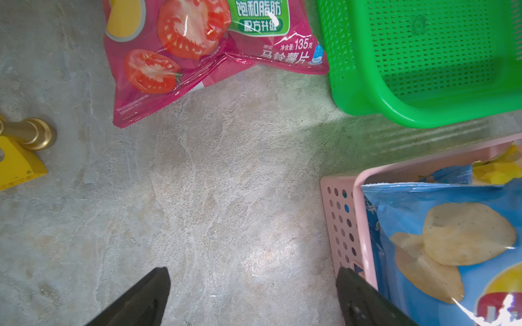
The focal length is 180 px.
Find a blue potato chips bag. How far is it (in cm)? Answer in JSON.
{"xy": [399, 209], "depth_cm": 14.7}
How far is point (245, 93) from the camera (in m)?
0.224
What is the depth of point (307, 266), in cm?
24.0
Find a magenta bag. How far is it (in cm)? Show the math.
Position in the image: (178, 44)
Opposite edges: (109, 64), (317, 40)
Size in the image = √((317 - 109)² + (64 - 40)²) = 209 px
Real size ≈ 16.9 cm
Depth = focal length × real size / size in the image = 180 × 16.9 / 209 = 14.6 cm
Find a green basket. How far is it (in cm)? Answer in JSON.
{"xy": [425, 60], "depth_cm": 27.2}
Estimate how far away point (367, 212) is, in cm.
17.6
